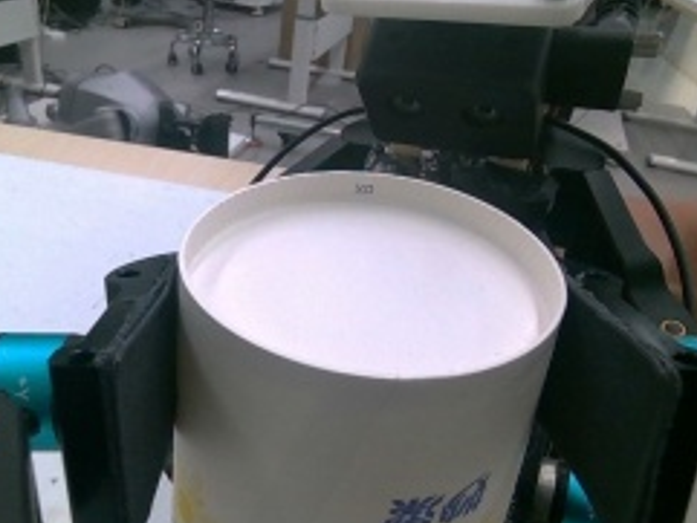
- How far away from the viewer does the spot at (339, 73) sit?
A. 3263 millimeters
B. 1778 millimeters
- A
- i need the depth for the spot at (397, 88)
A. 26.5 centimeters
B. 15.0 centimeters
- B
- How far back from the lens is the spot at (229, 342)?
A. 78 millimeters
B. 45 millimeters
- A
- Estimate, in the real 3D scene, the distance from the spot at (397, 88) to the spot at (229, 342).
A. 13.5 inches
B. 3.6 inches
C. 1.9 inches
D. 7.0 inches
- B
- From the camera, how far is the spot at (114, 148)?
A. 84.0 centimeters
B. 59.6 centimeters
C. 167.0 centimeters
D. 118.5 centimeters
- B
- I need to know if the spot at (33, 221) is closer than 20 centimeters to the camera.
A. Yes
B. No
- B
